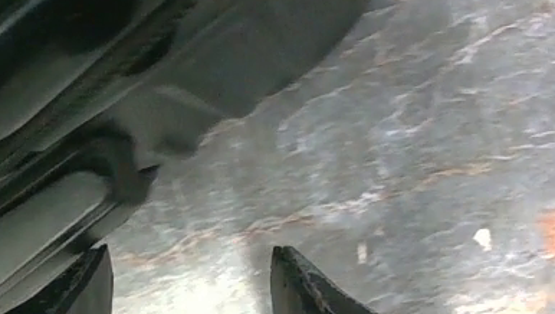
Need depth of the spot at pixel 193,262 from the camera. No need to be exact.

About 197 mm.

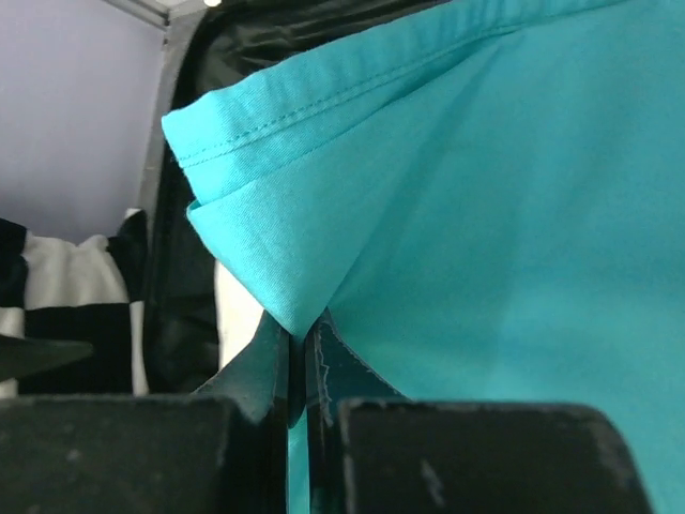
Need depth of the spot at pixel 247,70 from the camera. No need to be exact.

About 430 mm.

